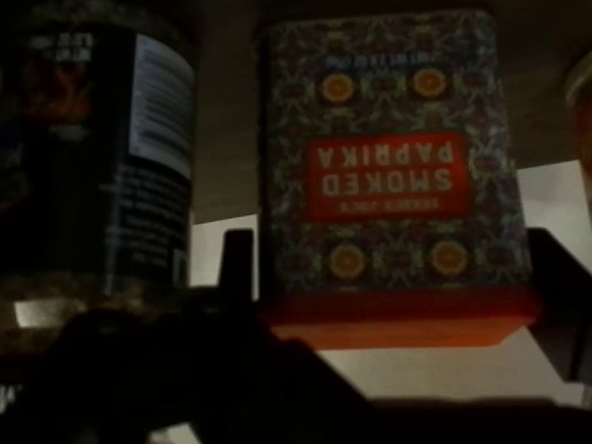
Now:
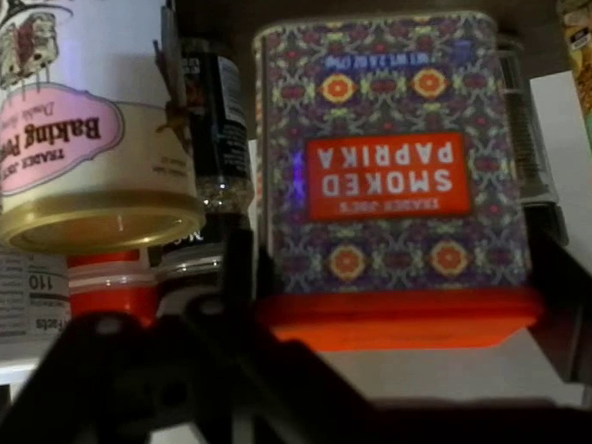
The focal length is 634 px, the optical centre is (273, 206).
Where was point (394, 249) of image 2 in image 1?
moved
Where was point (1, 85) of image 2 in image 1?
out of view
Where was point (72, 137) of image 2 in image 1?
out of view
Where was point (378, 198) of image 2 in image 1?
moved
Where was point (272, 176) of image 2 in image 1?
moved
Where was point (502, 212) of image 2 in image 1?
moved
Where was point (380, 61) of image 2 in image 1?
moved
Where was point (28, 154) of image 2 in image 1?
out of view
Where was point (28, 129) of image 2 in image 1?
out of view
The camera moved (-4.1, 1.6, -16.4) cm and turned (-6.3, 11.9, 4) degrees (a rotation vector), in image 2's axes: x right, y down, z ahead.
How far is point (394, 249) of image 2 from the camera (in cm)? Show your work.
Match in image 1: it moved, so can't triangulate
Depth by eye ≈ 14.0 cm
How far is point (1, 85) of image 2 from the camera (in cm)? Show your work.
Match in image 1: out of view, so can't triangulate
Depth by eye ≈ 21.5 cm
